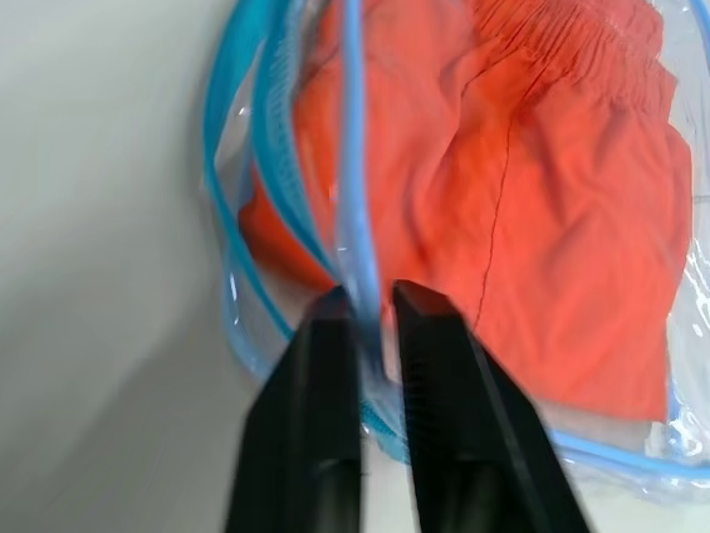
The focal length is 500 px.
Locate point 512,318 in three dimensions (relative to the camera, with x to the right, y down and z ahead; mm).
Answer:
(47, 16, 150)

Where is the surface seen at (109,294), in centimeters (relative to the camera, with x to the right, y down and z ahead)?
(-7.0, 0.8, 14.1)

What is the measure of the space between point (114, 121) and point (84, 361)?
0.080m

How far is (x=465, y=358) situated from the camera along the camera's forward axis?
0.235 feet

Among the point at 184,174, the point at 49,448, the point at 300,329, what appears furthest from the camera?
the point at 184,174

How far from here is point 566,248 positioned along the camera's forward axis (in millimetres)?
164

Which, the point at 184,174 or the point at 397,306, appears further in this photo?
the point at 184,174

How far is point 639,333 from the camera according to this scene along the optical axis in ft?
0.549

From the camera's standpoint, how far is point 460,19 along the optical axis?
185 mm

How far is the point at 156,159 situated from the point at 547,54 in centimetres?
15.1

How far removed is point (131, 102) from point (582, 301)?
16.4 centimetres

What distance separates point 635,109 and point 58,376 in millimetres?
217

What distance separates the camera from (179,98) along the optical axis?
17.5 cm

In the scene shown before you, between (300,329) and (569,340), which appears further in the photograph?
(569,340)

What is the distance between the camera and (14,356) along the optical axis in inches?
4.98

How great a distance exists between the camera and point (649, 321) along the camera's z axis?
0.170m

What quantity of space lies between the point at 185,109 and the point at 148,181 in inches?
1.27

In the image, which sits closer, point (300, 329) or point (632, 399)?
point (300, 329)

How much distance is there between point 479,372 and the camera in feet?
0.229

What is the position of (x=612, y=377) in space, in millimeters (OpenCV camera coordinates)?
(83, 36, 161)

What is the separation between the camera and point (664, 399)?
16.8cm

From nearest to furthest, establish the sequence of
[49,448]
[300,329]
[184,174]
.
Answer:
[300,329] < [49,448] < [184,174]
